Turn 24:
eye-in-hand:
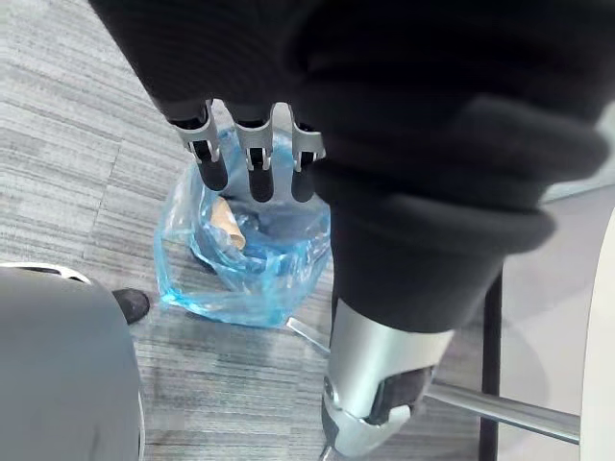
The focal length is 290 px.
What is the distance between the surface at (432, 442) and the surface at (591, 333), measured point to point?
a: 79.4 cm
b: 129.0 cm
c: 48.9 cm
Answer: a
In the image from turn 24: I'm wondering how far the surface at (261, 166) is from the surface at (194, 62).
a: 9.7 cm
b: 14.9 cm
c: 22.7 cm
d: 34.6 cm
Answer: a
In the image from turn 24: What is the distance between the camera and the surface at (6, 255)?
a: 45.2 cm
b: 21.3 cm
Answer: a
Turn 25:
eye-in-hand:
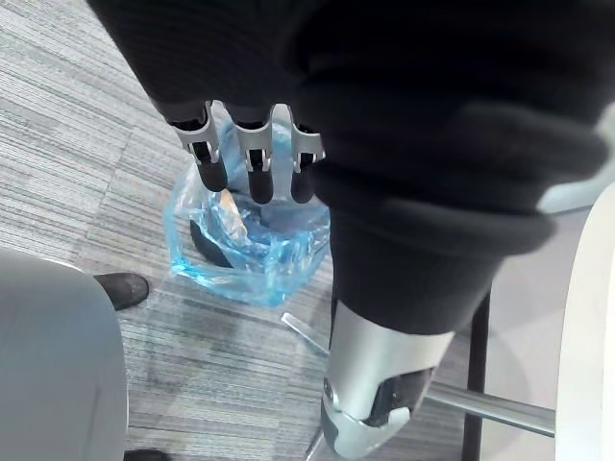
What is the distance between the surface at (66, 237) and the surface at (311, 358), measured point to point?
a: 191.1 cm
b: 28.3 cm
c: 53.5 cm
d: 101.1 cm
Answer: c
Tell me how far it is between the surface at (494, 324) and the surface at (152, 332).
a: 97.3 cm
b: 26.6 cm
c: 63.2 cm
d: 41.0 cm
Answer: a
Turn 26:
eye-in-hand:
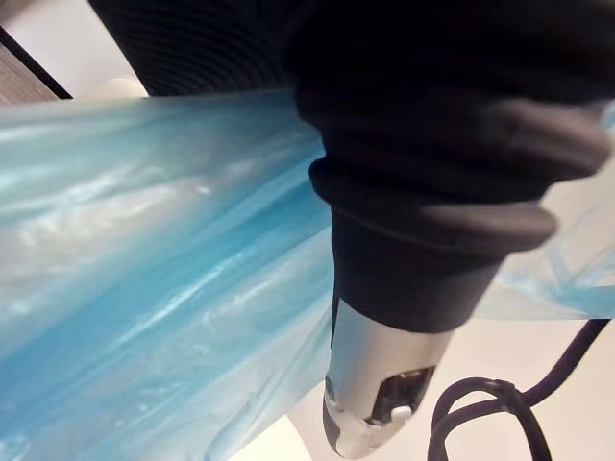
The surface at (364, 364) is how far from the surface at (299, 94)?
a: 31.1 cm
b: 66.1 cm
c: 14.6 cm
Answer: c
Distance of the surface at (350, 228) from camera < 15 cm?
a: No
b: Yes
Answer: b
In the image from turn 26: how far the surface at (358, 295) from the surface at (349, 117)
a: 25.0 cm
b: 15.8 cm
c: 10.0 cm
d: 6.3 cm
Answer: d
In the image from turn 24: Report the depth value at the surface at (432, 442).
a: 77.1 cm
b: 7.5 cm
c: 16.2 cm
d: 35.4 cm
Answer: a
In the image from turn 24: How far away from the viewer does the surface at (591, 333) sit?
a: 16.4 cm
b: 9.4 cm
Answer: a
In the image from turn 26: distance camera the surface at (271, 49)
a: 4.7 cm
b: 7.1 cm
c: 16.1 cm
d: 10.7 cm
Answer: c
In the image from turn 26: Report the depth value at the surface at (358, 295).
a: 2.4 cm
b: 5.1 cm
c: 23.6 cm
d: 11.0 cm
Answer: d
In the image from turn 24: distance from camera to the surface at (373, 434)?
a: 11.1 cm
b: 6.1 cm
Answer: a
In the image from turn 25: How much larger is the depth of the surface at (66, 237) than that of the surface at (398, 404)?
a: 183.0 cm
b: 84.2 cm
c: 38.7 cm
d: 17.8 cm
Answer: c
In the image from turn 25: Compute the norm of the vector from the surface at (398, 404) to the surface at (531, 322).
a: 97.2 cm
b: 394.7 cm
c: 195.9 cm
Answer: a
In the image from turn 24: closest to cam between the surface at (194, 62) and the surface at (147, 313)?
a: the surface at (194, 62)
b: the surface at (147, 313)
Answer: a
